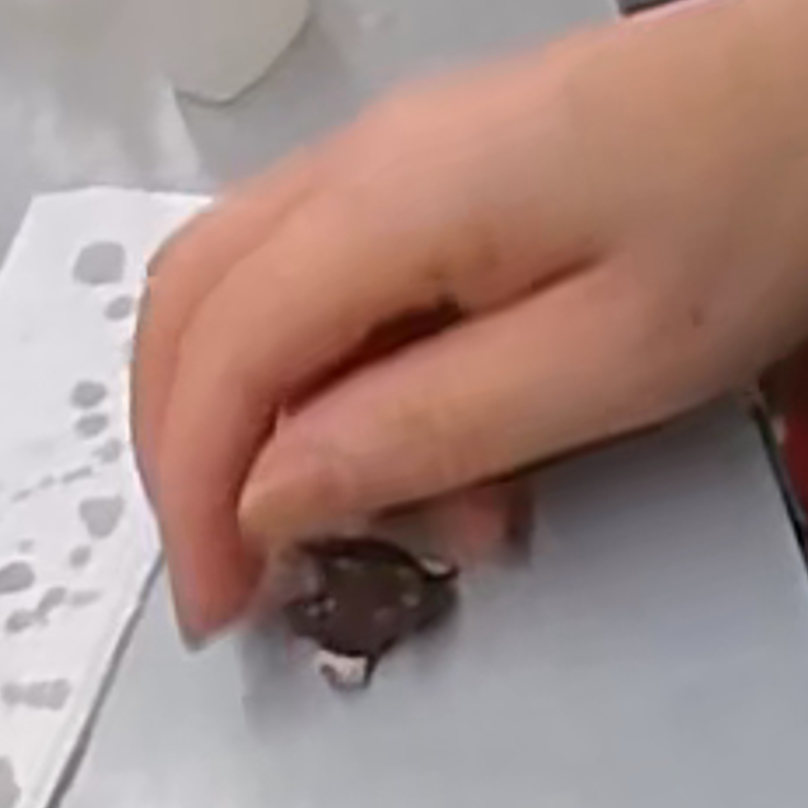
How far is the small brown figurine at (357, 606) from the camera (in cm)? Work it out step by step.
Endpoints: (321, 672), (454, 569)
Physical span ≈ 2.7 cm
Apparent span = √((454 − 321)² + (672 − 569)²) = 168 px
Focal length ≈ 2020 px
Depth = focal length × physical span / apparent span = 2020 × 2.7 / 168 = 32.5 cm
